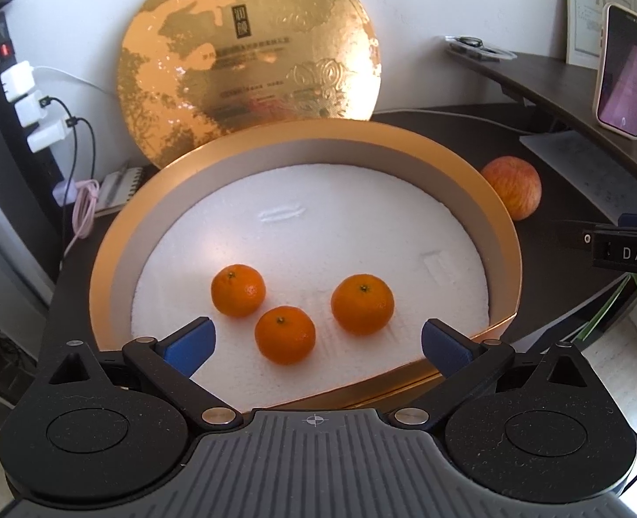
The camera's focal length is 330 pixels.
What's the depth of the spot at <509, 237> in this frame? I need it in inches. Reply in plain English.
I'd estimate 9.2 in.

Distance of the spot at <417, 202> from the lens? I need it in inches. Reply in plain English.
13.8 in or so.

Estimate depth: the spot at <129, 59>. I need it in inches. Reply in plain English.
12.3 in, roughly.

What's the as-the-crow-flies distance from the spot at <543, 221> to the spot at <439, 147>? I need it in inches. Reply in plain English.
7.0 in

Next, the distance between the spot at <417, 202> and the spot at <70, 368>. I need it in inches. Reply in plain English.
~13.6 in

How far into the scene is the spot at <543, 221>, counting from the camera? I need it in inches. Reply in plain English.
Its depth is about 13.5 in.

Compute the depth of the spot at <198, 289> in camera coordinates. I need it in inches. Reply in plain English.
11.8 in.

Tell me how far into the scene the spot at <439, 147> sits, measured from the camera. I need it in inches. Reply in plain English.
Its depth is about 12.1 in.

